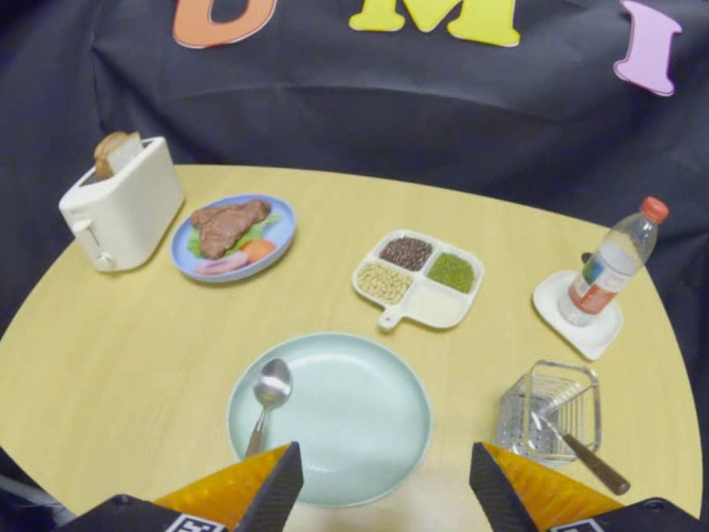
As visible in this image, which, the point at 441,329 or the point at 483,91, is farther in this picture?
the point at 483,91

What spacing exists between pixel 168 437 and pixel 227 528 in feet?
1.01

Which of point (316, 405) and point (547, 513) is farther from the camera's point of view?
point (316, 405)

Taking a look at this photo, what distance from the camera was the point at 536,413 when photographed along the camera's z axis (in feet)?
0.96

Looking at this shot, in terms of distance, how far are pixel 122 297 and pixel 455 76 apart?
74.6 centimetres

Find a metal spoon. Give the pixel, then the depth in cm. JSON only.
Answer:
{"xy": [269, 397], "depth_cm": 32.6}

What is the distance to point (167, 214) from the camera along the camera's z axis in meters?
0.53

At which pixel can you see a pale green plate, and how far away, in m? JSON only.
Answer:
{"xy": [348, 411], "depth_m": 0.321}

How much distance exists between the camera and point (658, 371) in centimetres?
32.1

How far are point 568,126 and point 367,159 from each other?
453 millimetres

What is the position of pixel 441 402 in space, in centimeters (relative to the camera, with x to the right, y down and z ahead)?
(9.0, 16.6, 33.2)

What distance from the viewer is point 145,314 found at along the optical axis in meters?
0.42

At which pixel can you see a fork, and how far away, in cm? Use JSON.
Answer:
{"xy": [579, 450], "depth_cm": 18.3}

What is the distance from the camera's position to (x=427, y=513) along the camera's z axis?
23.1 centimetres

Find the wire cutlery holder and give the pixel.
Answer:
[550,409]

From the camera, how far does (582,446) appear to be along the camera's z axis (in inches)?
7.26

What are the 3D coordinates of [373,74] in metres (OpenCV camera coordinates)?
(0.021, -0.455, 0.601)

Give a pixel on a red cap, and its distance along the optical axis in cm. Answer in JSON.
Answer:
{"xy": [655, 212], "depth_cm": 25.8}

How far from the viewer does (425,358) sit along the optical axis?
378mm

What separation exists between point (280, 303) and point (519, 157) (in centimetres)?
59.3

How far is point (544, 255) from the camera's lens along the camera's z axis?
52.2cm

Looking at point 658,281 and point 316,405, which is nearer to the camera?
point 316,405
